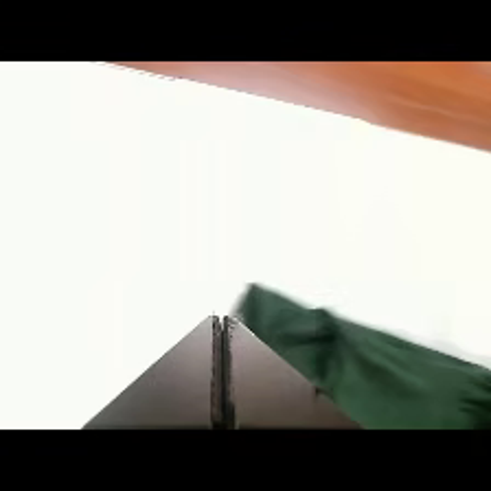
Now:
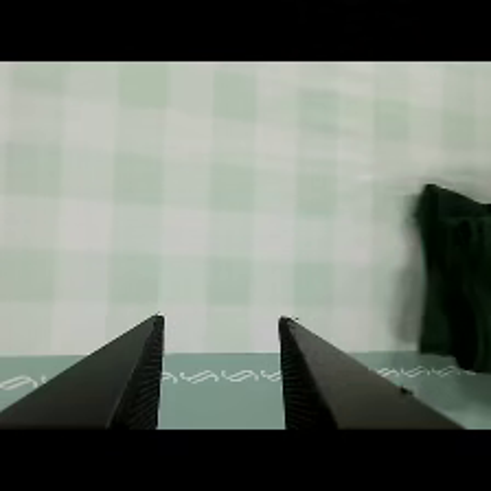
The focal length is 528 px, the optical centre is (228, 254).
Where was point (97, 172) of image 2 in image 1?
out of view
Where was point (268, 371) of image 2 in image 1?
out of view
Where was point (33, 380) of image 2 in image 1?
out of view
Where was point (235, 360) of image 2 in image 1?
out of view
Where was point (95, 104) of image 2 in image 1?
out of view
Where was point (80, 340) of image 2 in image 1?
out of view
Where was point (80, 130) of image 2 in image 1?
out of view
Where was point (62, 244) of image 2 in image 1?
out of view
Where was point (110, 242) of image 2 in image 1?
out of view
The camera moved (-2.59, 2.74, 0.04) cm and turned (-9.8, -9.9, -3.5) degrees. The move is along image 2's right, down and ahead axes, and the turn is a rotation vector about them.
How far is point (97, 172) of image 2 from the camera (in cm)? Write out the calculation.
In image 1: out of view, so can't triangulate
Depth ~ 40.2 cm
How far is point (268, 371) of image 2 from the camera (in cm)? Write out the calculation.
In image 1: out of view, so can't triangulate
Depth ~ 43.9 cm
